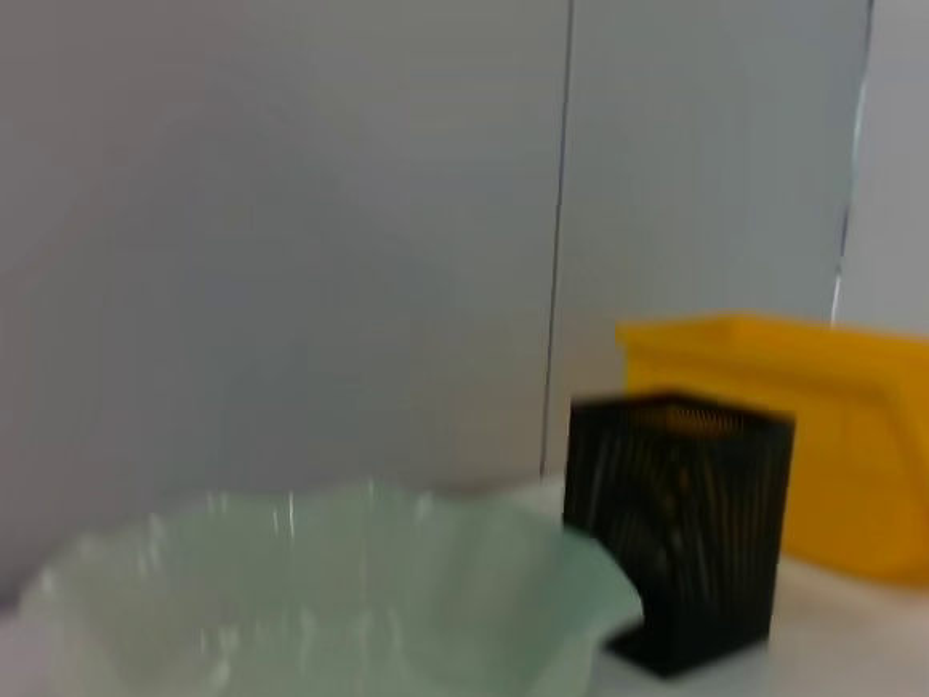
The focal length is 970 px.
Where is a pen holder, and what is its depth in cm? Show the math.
Location: (678, 476)
Edge pixels: (563, 522), (778, 547)
Size in pixels = sqrt((778 - 563)**2 + (547 - 522)**2) = 216 px
Physical size ~ 9.4 cm
Distance = focal length * physical size / size in pixels = 970 * 9.4 / 216 = 42.2 cm
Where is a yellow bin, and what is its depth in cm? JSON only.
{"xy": [908, 447], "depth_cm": 48.2}
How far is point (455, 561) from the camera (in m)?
0.43
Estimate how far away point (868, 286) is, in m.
0.90
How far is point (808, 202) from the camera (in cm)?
85.0
